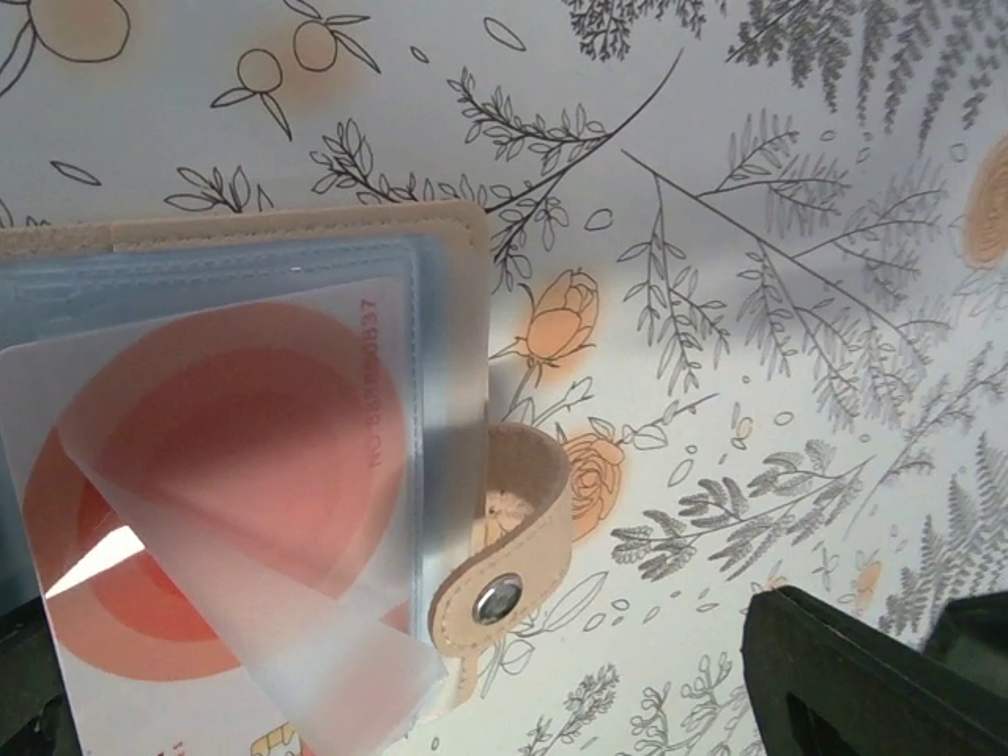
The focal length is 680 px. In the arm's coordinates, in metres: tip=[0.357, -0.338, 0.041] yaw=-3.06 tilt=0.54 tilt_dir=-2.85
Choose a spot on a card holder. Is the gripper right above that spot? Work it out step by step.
Card holder: pixel (76, 337)
Going straight down, the gripper lands at: (363, 550)
Offset right in the picture ≈ -0.037 m
Offset up in the picture ≈ 0.042 m
Picture right, in the arm's axes = (cos(yaw), sin(yaw)) = (cos(-3.06), sin(-3.06)) = (-0.997, -0.082)
Picture up, in the arm's axes = (-sin(yaw), cos(yaw)) = (0.082, -0.997)
Move = offset right · picture right + offset up · picture up = -0.037 · (-0.997, -0.082) + 0.042 · (0.082, -0.997) = (0.040, -0.039) m
Goal = tip + move = (0.357, -0.338) + (0.040, -0.039) = (0.397, -0.377) m
Distance to move = √(0.040² + (-0.039)²) = 0.056 m
Lined up (within 0.02 m)? 0.056 ≥ 0.02, so no
